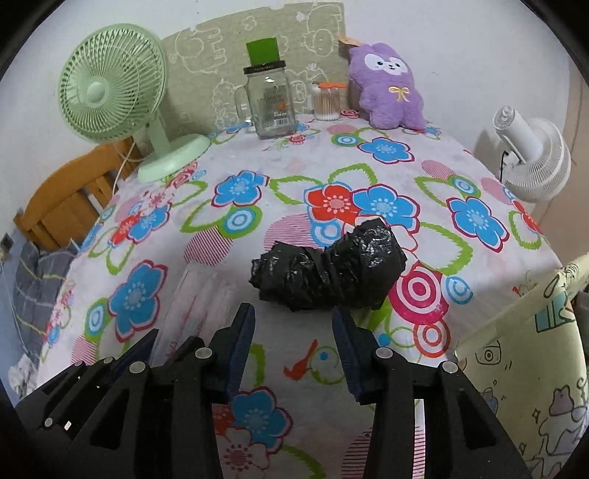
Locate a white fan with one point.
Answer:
(529, 158)

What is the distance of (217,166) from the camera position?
0.33m

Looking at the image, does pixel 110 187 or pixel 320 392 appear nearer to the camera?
pixel 320 392

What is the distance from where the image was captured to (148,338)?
11.7 centimetres

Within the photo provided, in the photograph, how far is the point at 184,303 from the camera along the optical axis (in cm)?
13.2

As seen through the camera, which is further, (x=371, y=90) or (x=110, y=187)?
(x=110, y=187)

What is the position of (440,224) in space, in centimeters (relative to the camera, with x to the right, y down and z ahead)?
(14.6, -2.8, 18.9)

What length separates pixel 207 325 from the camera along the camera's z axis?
138 mm

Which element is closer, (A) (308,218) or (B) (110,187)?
(A) (308,218)

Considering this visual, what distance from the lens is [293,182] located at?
263 mm

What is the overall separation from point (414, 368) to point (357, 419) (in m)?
0.07

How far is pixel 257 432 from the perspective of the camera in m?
0.11

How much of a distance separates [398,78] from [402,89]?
0.081ft

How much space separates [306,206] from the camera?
23.0 centimetres

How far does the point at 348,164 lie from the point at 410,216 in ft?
0.38

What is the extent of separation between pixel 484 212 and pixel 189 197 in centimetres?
37.6

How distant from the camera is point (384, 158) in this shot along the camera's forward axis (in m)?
0.28

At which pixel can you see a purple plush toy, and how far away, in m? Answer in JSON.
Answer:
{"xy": [386, 88], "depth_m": 0.304}

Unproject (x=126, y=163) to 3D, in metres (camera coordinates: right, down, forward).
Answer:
(-0.437, -0.234, 0.445)
